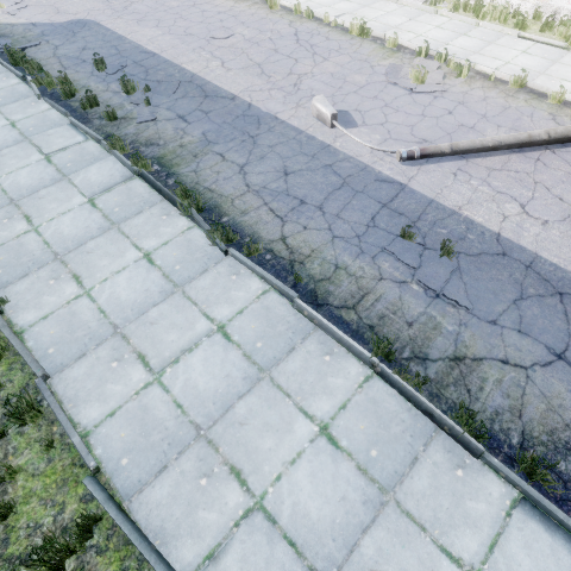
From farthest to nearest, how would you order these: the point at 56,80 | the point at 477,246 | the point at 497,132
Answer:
the point at 56,80
the point at 497,132
the point at 477,246

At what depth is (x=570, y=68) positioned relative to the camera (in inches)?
378

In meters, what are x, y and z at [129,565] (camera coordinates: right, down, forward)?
(-1.50, 2.72, 4.07)

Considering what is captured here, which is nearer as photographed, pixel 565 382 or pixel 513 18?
pixel 565 382

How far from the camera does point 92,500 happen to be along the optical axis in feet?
14.6

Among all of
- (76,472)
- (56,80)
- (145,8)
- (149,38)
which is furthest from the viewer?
(145,8)

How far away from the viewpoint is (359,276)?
5910mm

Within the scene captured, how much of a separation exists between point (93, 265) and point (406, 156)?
602cm

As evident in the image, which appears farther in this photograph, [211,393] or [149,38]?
[149,38]

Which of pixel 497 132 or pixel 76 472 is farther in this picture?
pixel 497 132

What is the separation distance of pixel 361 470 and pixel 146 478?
2371 millimetres

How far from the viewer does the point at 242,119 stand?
891cm

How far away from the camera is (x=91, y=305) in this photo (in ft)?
19.7

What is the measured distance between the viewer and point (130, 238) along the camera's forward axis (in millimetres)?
6789

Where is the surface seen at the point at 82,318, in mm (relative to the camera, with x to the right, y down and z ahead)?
(-2902, 450, 5876)

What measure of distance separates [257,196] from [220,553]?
5386mm

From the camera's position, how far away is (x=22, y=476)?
4.67 meters

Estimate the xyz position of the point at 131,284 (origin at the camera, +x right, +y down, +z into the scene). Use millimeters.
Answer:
(-2352, -32, 6176)

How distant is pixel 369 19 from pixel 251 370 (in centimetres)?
1304

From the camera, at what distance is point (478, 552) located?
3.79 meters

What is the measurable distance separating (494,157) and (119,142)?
792cm

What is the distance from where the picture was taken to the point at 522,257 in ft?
19.3

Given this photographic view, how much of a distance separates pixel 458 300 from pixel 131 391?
464cm
